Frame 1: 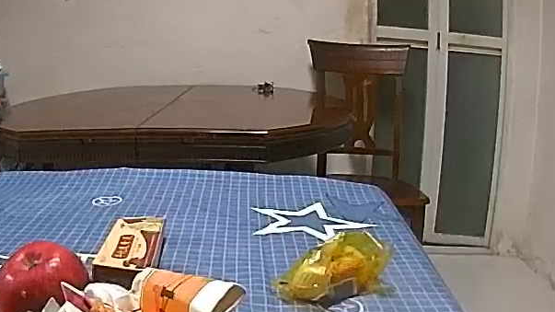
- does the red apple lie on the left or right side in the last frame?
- left
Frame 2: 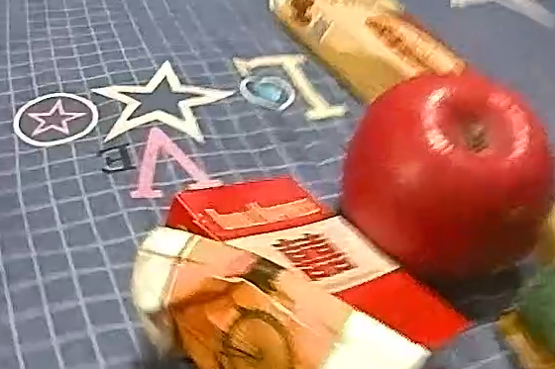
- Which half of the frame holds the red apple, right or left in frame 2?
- right
